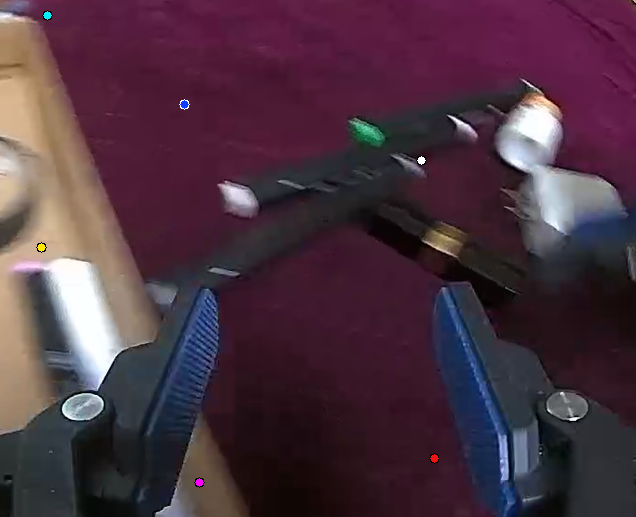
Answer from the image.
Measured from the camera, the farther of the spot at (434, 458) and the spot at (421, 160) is the spot at (421, 160).
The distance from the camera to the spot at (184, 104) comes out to 30.4 centimeters.
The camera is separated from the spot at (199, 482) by 16.0 centimeters.
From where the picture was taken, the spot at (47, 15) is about 33.3 centimeters away.
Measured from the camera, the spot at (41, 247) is 22.1 centimeters away.
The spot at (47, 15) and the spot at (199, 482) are 32.3 centimeters apart.
